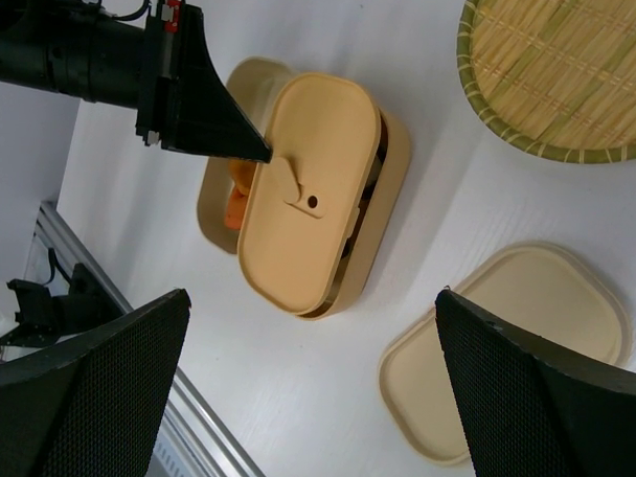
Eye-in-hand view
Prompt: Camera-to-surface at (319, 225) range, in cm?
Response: 33.3 centimetres

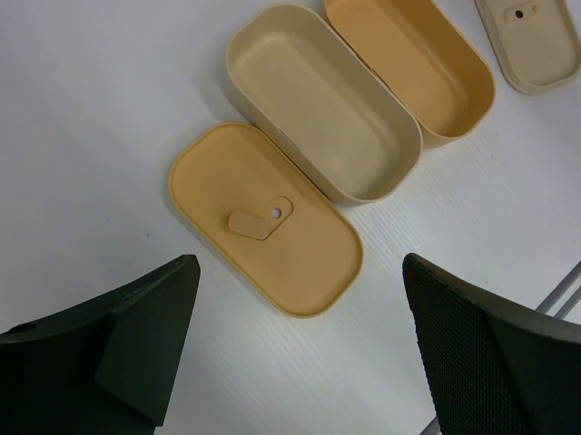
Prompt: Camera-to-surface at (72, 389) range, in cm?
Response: 7.0 centimetres

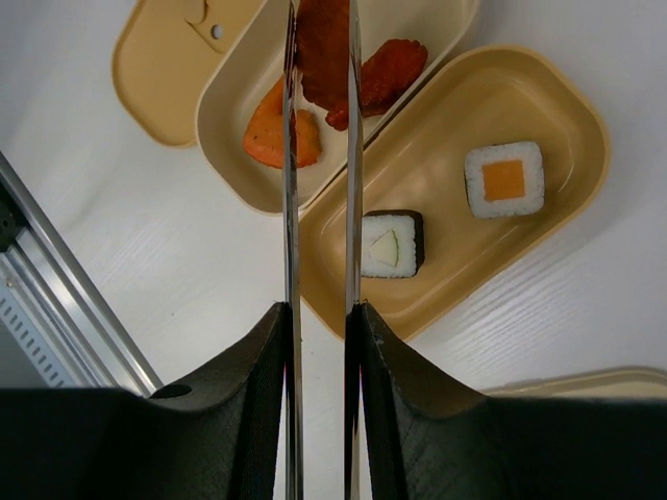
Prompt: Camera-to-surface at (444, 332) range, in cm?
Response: 28.2 centimetres

